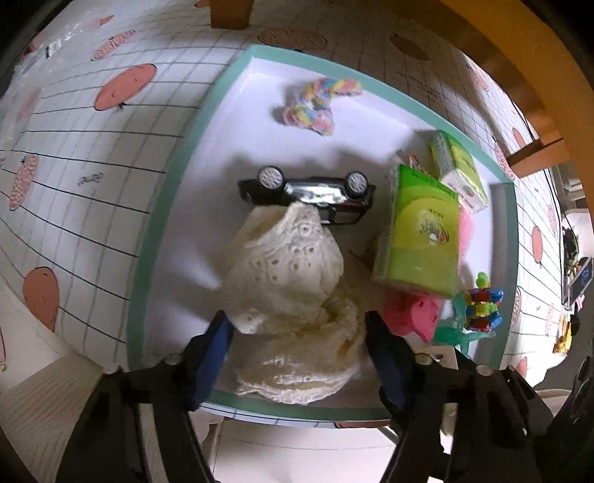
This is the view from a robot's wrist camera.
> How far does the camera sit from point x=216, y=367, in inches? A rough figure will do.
3 inches
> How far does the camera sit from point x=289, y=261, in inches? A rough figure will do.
3 inches
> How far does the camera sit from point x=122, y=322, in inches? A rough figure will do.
4 inches
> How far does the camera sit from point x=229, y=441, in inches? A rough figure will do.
20 inches
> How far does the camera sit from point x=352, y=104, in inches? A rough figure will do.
6 inches
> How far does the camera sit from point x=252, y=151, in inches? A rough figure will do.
5 inches
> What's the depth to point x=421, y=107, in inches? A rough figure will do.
5 inches
